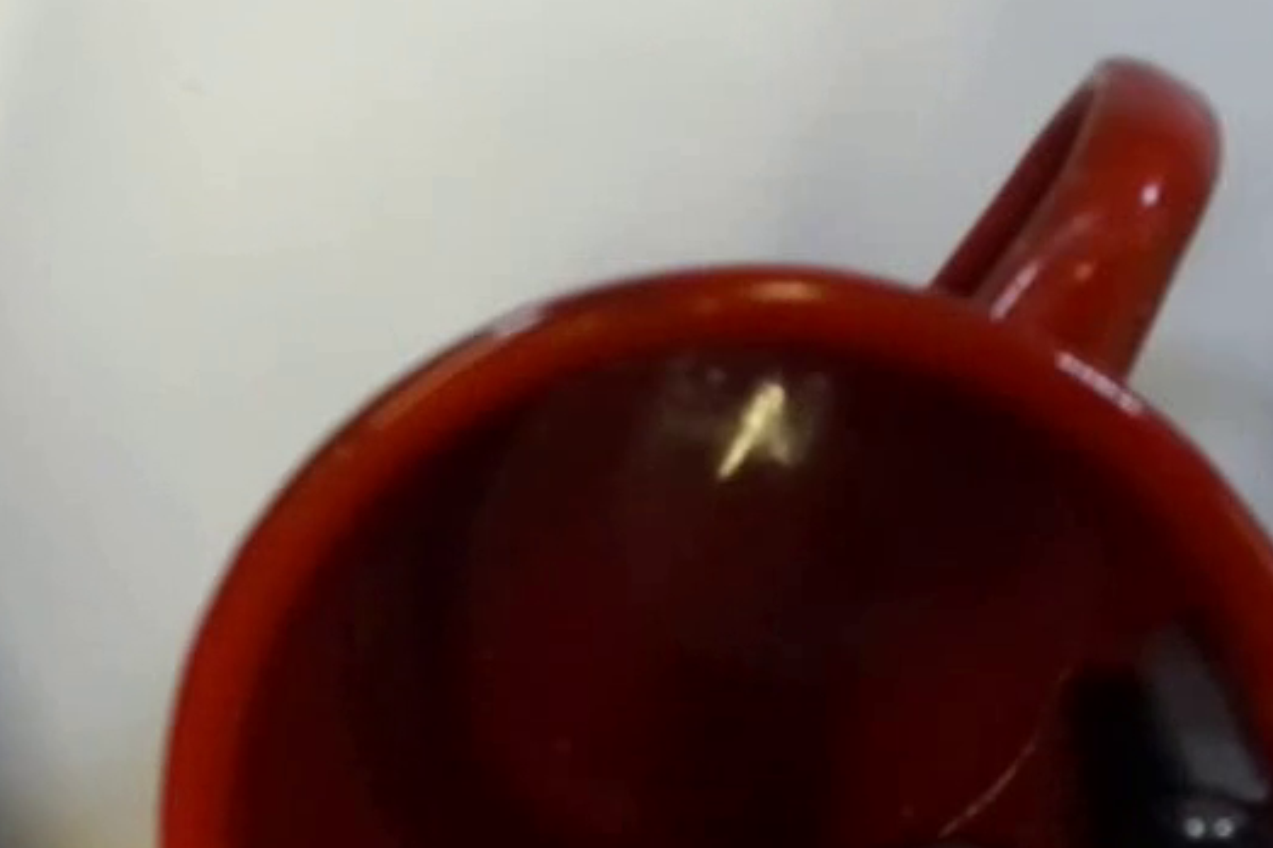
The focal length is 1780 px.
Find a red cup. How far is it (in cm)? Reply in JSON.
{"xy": [666, 611], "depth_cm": 18.2}
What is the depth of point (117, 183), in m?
0.20
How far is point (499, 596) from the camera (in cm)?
17.9
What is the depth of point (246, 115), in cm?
20.4
